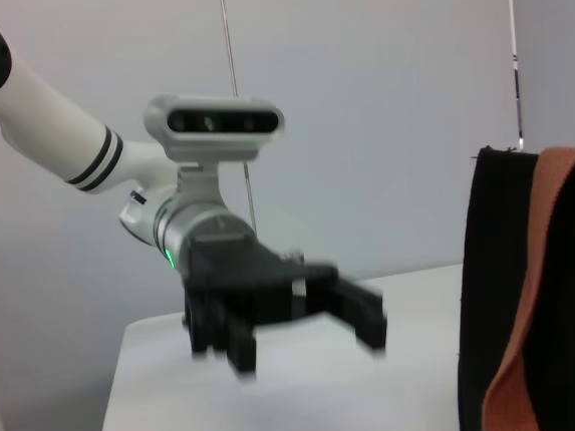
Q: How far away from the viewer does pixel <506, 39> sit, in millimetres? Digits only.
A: 864
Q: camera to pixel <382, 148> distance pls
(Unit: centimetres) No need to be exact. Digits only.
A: 87
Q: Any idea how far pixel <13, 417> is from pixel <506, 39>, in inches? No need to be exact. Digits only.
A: 34
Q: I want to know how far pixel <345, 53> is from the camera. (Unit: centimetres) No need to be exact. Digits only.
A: 84
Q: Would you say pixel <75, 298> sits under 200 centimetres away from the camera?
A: yes
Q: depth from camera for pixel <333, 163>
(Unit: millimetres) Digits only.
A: 857
